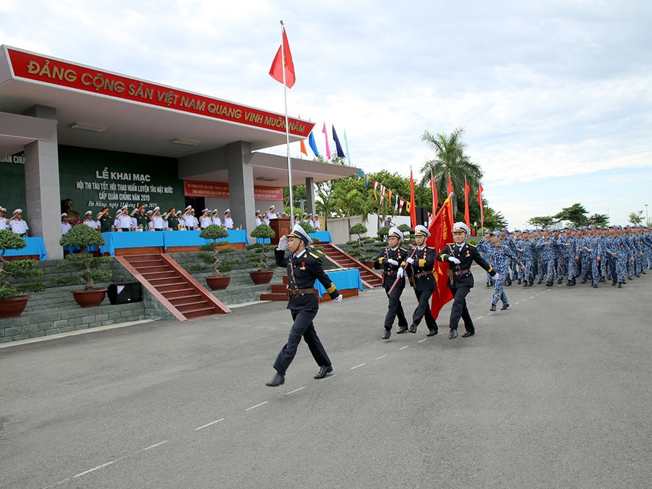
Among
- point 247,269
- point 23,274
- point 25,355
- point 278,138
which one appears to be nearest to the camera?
point 25,355

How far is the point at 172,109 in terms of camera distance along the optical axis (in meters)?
15.6

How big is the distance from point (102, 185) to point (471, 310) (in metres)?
16.5

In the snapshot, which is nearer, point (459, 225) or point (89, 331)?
point (459, 225)

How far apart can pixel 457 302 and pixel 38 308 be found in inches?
388

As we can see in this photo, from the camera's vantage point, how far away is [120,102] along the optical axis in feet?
47.3

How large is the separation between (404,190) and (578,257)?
3544cm

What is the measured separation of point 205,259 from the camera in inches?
590

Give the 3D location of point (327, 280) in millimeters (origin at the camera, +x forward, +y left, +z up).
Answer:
(5793, -14, -434)

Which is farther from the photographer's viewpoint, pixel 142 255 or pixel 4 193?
pixel 4 193

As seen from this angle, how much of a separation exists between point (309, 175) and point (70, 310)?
15.7 meters

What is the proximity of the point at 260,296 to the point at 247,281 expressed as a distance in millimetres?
1535

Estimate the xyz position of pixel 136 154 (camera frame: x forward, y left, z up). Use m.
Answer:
(21.76, 8.42, 4.01)

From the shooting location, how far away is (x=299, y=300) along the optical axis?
18.7 ft

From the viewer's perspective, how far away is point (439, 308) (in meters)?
8.84

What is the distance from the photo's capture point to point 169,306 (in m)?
12.1

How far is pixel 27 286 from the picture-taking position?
10.4 meters

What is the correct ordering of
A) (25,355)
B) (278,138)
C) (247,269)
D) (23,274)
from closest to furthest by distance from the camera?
(25,355), (23,274), (247,269), (278,138)

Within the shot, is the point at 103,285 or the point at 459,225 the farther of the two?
the point at 103,285

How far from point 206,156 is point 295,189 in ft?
77.2

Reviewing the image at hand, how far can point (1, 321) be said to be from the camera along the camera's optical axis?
9787 millimetres

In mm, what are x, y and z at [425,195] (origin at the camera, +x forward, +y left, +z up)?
(46827, -9633, 4726)

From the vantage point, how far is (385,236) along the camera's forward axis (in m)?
24.9
